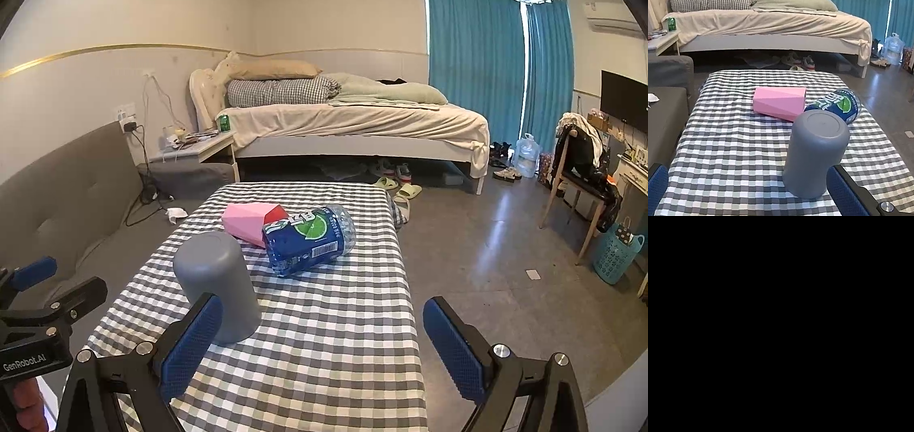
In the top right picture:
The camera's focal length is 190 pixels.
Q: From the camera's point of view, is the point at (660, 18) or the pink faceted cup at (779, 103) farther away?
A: the point at (660, 18)
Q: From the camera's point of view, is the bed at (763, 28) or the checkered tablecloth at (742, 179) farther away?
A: the bed
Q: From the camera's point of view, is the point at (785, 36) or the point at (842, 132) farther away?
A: the point at (785, 36)
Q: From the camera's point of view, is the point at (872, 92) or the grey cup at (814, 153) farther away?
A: the point at (872, 92)
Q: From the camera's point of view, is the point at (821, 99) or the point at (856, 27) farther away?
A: the point at (856, 27)
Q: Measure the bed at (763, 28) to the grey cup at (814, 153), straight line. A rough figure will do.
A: 1549 mm
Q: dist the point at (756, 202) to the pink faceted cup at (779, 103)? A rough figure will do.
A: 184 mm
